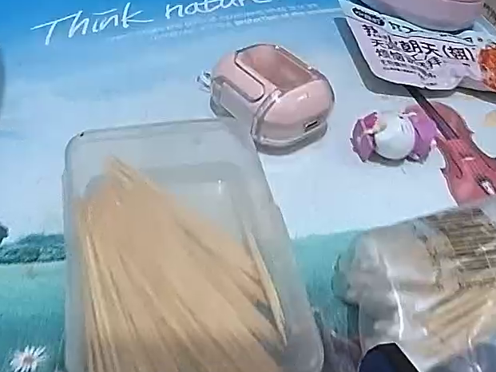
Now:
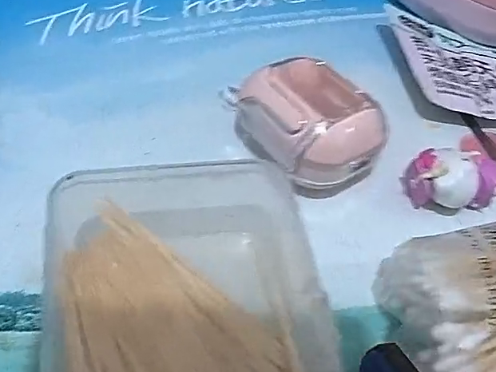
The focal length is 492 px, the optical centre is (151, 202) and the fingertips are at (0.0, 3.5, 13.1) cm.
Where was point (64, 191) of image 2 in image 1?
[76, 148]
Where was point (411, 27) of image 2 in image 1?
[364, 17]
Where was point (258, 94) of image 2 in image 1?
[226, 74]
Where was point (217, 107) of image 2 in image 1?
[196, 88]
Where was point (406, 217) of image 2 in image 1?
[355, 168]
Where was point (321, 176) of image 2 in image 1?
[279, 134]
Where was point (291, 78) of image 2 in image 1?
[253, 60]
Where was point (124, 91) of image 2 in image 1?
[118, 78]
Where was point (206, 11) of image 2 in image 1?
[185, 13]
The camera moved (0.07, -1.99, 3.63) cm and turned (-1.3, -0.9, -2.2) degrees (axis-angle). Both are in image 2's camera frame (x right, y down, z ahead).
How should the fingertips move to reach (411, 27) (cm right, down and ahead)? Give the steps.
Same point in image 1: (364, 17)
Lens distortion: too large to triangulate
Estimated depth ≈ 20.2 cm
Right of the camera ≈ 12.5 cm
Down from the camera ≈ -8.5 cm
From the fingertips = (right, down, depth) - fingertips = (12.5, -8.5, 20.2) - (0.0, 3.5, 13.1) = (12.5, -12.0, 7.1) cm
Would the fingertips close on that exact spot? no
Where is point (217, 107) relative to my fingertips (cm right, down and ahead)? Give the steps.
Same point in image 1: (196, 88)
Lens distortion: small
Corrected for the turn = (196, 88) rotated by (1.3, 0.9, 2.2) degrees = (209, 78)
Parallax in y = 78 - 107 = -29 px
Pixels from centre = 78 - 202 = -124 px
Depth = (focal length * move down - pixels from centre * move ahead) / parallax = (492 * (-1.99) - (-124) * 3.63) / (-29) = (-979.08 - (-450.12)) / (-29) = -528.96 / (-29) = 18.2 cm
Right of the camera = (x - centre x) * depth / focal length = (217 - 151) * 18.2 / 492 = 2.4 cm
Down from the camera = (y - centre y) * depth / focal length = (107 - 202) * 18.2 / 492 = -3.5 cm
From the fingertips = (right, down, depth) - fingertips = (2.4, -3.5, 18.2) - (0.0, 3.5, 13.1) = (2.4, -7.0, 5.1) cm
Would the fingertips close on that exact spot? no
